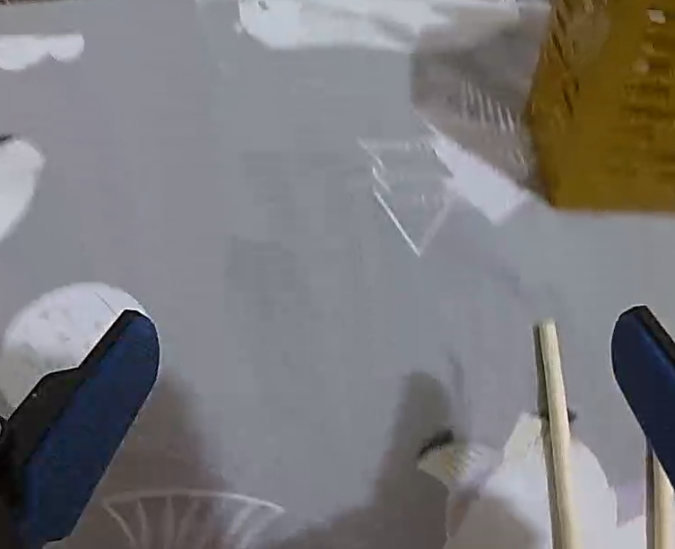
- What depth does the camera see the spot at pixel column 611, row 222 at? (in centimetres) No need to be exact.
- 22 cm
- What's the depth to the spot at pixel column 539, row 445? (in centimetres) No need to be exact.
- 16 cm
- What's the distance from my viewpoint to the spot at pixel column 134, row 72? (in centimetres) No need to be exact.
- 28 cm
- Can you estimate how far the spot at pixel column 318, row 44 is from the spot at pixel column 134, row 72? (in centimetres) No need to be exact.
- 11 cm
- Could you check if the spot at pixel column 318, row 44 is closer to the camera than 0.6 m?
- yes
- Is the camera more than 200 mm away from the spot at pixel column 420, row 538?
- no
